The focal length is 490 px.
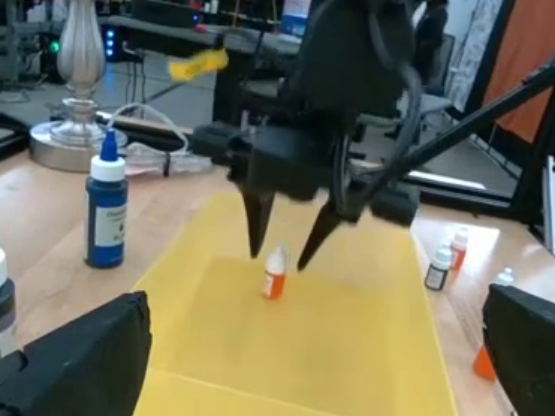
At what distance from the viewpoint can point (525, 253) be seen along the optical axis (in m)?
0.63

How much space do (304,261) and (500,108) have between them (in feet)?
1.49

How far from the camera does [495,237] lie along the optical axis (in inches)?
26.20

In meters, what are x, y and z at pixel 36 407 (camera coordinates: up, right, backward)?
(-0.026, -0.032, -0.062)

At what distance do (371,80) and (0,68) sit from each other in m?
4.06

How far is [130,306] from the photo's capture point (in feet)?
0.31

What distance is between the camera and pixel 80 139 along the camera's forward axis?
62.7 cm

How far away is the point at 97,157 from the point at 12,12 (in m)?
3.82

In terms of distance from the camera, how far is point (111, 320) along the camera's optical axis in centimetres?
8.7

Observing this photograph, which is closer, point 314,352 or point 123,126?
point 314,352

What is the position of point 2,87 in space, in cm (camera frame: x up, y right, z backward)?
(91.0, -208.2, -361.3)

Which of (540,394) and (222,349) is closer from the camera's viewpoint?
(540,394)

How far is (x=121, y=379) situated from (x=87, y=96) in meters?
0.61

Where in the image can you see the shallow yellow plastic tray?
(235, 391)

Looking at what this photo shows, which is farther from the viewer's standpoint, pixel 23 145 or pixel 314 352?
pixel 23 145

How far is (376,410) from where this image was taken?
322mm

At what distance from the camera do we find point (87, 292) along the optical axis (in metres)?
0.38

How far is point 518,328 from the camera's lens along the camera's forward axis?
93 mm
